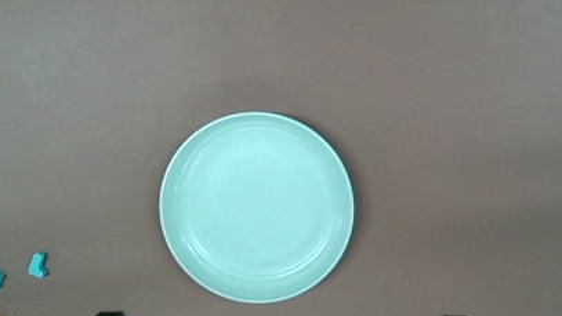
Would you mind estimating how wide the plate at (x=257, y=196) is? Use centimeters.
About 20.1 cm across.
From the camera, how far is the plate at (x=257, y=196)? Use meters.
That's 0.565 m.
